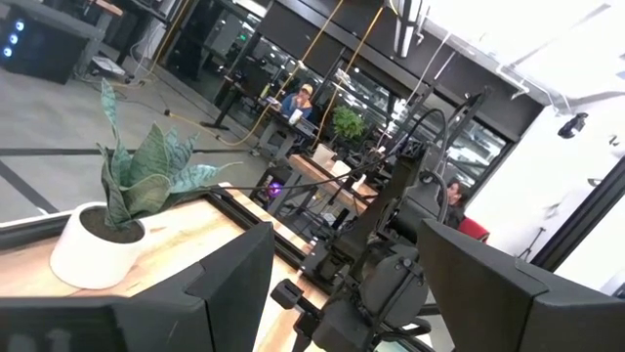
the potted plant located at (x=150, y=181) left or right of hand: Left
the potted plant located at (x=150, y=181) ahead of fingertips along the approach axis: 234mm
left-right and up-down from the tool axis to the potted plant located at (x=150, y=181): Left: 196mm, then down: 68mm
